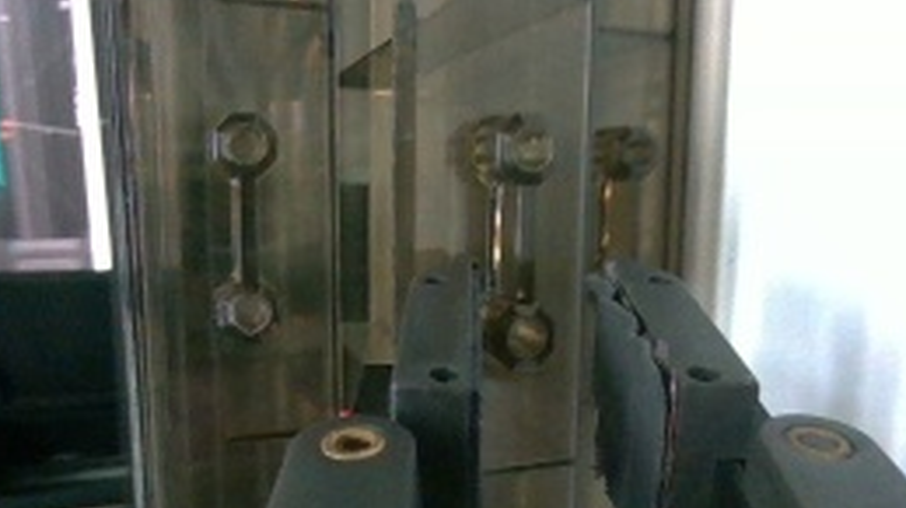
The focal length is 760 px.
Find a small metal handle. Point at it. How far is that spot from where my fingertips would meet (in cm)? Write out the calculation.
Where the fingertips would meet: pixel (533, 348), depth ~ 11.4 cm
Small metal handle: pixel (243, 138), depth ~ 10.4 cm
Forward = object depth - fingertip depth = 10.4 - 11.4 = -1.0 cm
Right of the fingertips ~ -4.1 cm
Down from the fingertips ~ -2.9 cm
Total distance = sqrt(forward**2 + right**2 + down**2) = sqrt((-1.0)**2 + (-4.1)**2 + (-2.9)**2) = 5.1 cm
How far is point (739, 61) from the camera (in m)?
0.137
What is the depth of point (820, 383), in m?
0.125
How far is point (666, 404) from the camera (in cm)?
7.4
